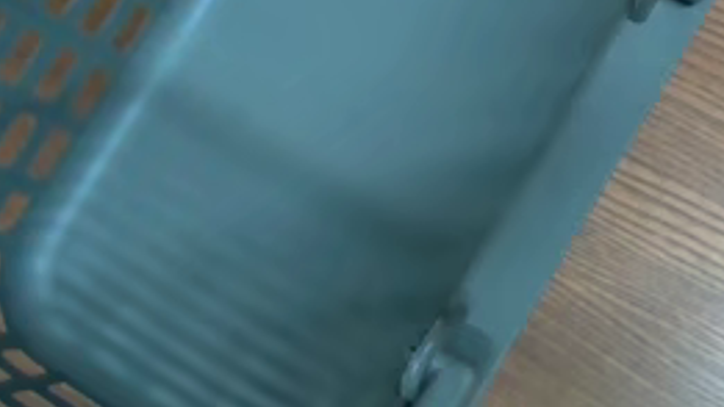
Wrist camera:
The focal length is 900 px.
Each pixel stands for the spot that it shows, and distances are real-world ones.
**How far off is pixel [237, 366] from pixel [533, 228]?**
Roughly 31.3 centimetres.

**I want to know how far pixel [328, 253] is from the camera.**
Roughly 47.1 centimetres.

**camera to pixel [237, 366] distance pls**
Roughly 47.6 centimetres.

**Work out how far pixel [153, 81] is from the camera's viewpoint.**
Roughly 51.0 centimetres.

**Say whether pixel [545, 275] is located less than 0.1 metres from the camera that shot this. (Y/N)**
N.

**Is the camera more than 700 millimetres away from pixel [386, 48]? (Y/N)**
N.

